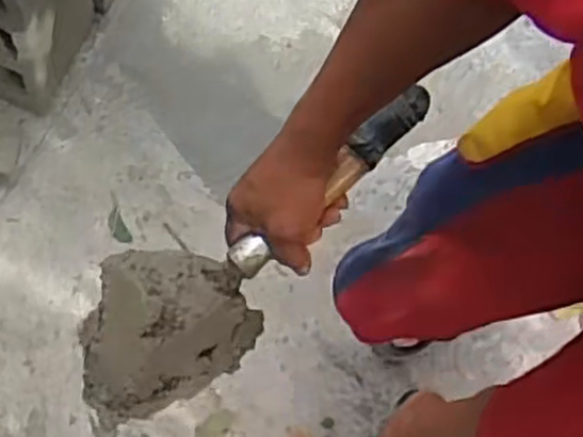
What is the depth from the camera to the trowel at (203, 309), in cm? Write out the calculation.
Edges: (424, 88), (107, 425)
True size across the line of sight ≈ 38.2 cm
Apparent size = √((424 - 107)² + (425 - 88)²) = 463 px
Focal length ≈ 780 px
Depth = focal length × true size / apparent size = 780 × 38.2 / 463 = 64.4 cm
